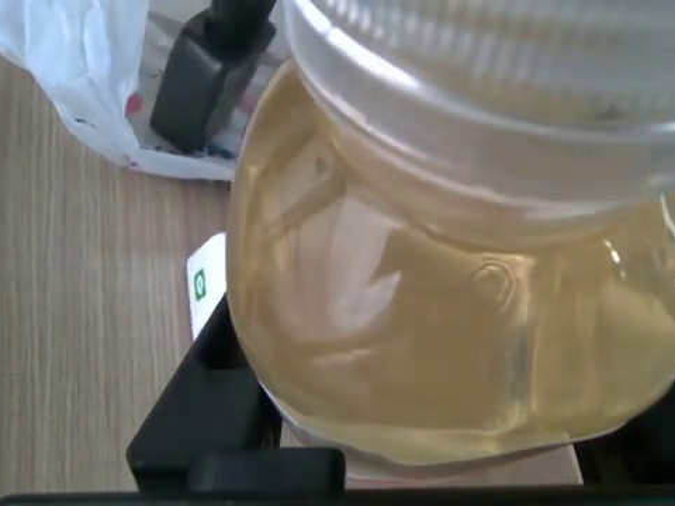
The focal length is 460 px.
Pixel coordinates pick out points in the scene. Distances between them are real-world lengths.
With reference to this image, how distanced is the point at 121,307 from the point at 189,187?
10.4 centimetres

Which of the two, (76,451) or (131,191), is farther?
(131,191)

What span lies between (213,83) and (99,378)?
7.62 inches

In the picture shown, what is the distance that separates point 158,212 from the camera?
33.8cm

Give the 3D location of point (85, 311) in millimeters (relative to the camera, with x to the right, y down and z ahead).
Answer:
(-154, 36, 292)

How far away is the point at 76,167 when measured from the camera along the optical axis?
0.321m

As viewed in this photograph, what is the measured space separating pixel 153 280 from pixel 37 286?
0.212 ft

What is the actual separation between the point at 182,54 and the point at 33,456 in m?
0.243

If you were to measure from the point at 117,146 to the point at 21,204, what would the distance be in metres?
0.066

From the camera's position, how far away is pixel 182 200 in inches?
13.83

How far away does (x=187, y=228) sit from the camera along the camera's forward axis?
0.345 metres

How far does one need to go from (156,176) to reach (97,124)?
2.60 inches

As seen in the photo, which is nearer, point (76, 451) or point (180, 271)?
point (76, 451)

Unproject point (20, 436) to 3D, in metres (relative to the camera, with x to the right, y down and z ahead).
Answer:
(-0.167, 0.097, 0.255)

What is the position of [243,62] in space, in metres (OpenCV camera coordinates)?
(-0.058, -0.120, 0.292)

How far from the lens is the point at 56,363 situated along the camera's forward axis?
275mm

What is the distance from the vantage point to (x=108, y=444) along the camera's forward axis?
27.4 cm

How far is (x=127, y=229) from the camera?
0.323 metres

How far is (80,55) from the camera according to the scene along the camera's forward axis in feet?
0.839

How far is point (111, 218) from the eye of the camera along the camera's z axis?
0.320m
